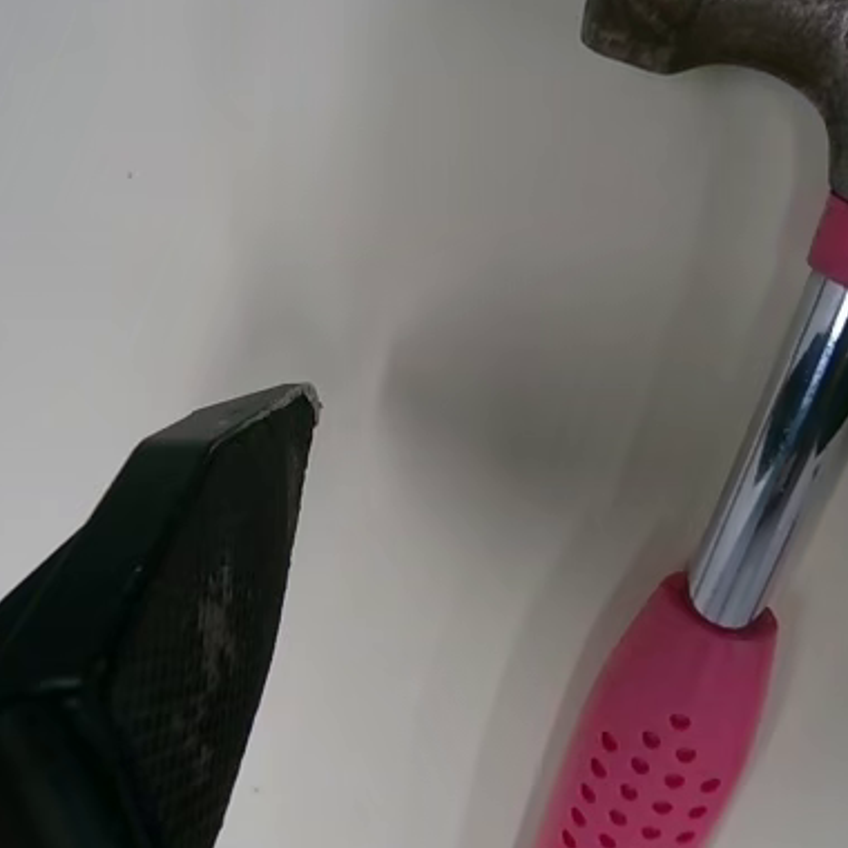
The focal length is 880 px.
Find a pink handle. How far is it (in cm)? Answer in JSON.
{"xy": [661, 744], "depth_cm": 10.6}
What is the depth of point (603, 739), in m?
0.11
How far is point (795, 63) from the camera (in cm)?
7.8
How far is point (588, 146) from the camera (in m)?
0.10
